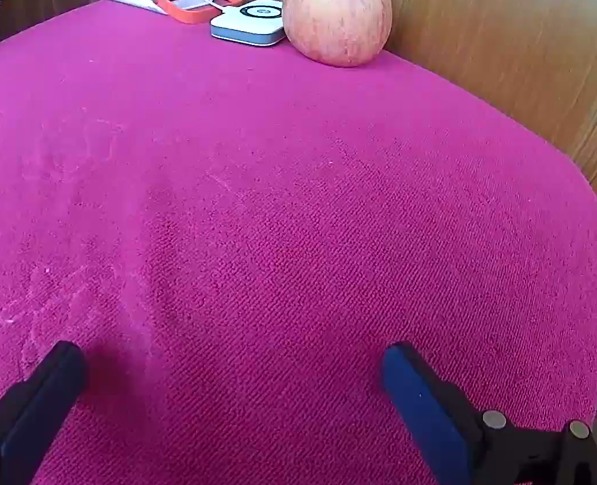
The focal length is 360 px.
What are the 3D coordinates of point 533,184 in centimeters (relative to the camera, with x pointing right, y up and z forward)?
(15.9, 3.7, 19.6)

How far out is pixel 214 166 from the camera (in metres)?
0.160

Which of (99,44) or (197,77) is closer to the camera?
(197,77)

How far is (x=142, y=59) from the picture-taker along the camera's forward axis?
0.222 m

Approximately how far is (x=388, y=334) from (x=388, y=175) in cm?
8.4

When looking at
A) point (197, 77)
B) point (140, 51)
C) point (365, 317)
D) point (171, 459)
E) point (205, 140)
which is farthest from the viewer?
point (140, 51)

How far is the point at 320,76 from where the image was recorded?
22.7cm

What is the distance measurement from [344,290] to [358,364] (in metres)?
0.029

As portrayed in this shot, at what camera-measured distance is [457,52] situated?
248 millimetres

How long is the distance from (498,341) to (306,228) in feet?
0.314

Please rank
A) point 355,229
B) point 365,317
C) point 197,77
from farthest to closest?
point 197,77 > point 355,229 > point 365,317

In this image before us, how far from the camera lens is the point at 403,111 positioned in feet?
0.703

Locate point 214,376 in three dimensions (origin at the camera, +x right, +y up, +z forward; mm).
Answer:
(-26, -43, 105)

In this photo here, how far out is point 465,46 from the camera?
24.0cm

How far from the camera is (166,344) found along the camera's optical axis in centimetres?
10.8

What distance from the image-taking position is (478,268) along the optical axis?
0.148 meters

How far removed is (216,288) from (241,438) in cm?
5.3

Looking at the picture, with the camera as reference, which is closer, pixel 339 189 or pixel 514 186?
pixel 339 189

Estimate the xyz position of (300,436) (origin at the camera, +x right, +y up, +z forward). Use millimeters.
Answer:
(3, -60, 99)

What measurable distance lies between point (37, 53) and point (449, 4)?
1.198ft

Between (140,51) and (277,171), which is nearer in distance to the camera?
(277,171)

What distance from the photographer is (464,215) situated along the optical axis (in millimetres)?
166

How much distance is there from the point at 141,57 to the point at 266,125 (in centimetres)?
13.2
